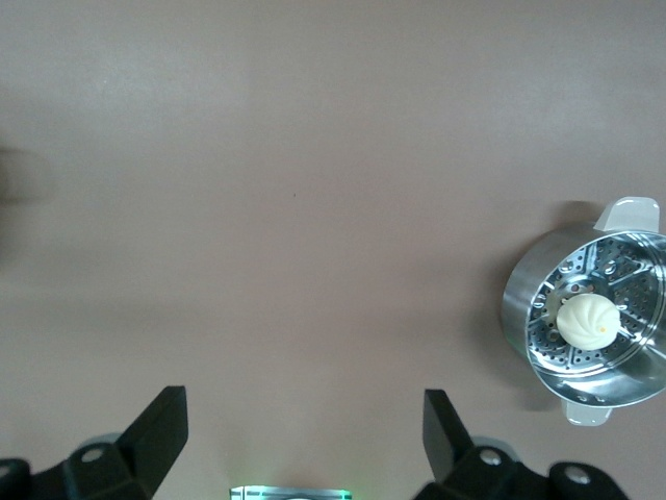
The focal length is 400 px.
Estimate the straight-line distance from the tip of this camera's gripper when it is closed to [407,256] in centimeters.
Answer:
41.2

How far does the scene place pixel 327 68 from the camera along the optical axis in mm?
498

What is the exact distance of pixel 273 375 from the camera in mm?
598

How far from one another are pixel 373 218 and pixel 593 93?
322 millimetres

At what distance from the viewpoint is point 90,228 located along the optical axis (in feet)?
1.78

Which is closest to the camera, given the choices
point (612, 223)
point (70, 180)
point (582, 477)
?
point (582, 477)

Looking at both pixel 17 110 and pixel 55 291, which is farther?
pixel 55 291

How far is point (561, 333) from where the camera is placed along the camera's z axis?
0.57 metres

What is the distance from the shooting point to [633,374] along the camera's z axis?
570 mm

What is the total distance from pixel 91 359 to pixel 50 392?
0.09m

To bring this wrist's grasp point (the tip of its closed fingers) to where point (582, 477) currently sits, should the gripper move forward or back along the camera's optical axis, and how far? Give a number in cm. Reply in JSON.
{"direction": "back", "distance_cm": 7.0}

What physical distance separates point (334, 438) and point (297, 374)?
124 millimetres

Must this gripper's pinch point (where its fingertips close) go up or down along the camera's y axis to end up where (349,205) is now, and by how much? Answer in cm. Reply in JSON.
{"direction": "up", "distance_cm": 12.1}

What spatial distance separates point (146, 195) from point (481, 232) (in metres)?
0.45

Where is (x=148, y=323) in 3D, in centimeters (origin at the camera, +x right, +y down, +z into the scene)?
(-26.9, 10.3, 57.6)

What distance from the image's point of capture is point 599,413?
0.54 meters

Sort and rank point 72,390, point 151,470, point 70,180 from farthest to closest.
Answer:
point 72,390, point 70,180, point 151,470

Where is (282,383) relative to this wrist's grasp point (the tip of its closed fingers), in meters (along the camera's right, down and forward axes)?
(-0.069, 0.138, 0.438)

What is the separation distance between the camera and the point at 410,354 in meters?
0.59

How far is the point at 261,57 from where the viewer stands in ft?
1.62

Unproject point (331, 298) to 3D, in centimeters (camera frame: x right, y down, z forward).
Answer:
(-0.6, 6.6, 57.0)

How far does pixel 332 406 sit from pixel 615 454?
46.0 centimetres

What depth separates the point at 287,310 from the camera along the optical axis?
1.882 ft

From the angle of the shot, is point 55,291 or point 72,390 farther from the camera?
point 72,390

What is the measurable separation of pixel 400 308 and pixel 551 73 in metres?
0.36

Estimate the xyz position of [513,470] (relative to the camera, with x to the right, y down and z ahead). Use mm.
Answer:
(45, 55, 101)

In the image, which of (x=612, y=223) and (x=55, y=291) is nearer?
(x=612, y=223)
